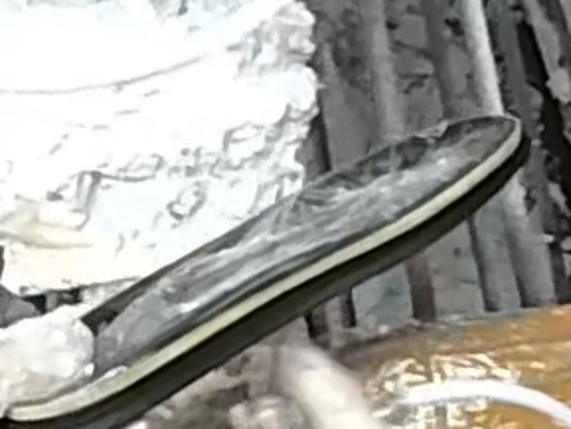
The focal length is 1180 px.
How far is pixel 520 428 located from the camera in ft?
2.109

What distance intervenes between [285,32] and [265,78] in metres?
0.031

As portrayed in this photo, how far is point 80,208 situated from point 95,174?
0.075ft

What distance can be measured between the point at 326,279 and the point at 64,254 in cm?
24.1

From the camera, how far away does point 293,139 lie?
0.642 metres

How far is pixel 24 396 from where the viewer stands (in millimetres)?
415

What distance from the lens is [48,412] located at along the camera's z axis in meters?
0.414

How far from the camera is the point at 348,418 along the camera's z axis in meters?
0.380

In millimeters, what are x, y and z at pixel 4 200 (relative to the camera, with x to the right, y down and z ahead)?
(-152, -8, 646)

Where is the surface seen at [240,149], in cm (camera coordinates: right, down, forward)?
(-2.4, -3.4, 62.1)

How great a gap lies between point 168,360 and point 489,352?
0.278 meters

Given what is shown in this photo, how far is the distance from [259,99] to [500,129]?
175 millimetres

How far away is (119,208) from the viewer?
0.641 metres

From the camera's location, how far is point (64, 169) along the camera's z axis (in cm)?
62.4

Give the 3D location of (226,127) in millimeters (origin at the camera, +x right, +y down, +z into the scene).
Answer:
(-31, -45, 616)

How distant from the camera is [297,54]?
660 mm

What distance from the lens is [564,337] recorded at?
2.153 feet
